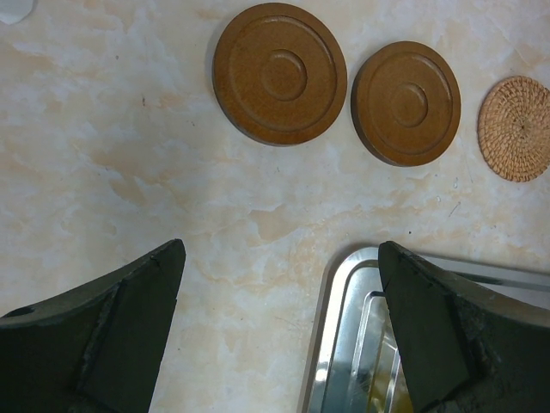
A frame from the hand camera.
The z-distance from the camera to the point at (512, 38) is 0.337 m.
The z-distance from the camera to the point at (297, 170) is 0.281 m.
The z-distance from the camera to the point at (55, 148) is 0.231 m.
